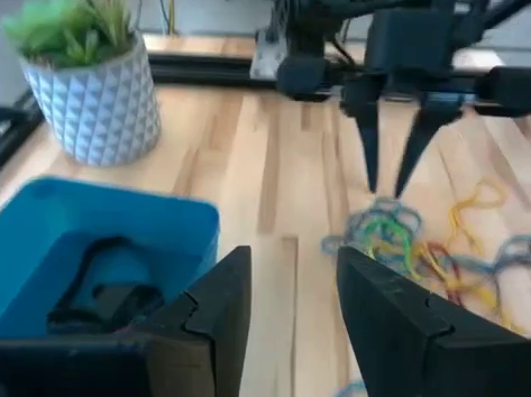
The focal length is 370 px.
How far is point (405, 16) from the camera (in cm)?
20.2
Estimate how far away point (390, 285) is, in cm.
7.8
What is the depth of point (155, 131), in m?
0.462
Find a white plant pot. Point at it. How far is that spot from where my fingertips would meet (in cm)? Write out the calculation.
Where the fingertips would meet: pixel (296, 262), depth ≈ 11.0 cm
White plant pot: pixel (95, 99), depth ≈ 37.7 cm
Ahead = object depth - fingertip depth = 37.7 - 11.0 = 26.7 cm
Right of the fingertips ≈ -18.4 cm
Down from the fingertips ≈ -12.3 cm
Straight-line distance = √(ahead² + right² + down²) = √(26.7² + (-18.4)² + (-12.3)²) = 34.7 cm
